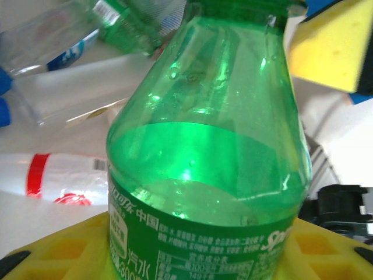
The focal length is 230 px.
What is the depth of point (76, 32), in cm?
28.2
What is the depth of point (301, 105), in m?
0.692
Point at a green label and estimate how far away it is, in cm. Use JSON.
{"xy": [192, 244], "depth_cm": 4.7}
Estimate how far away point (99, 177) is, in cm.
23.7
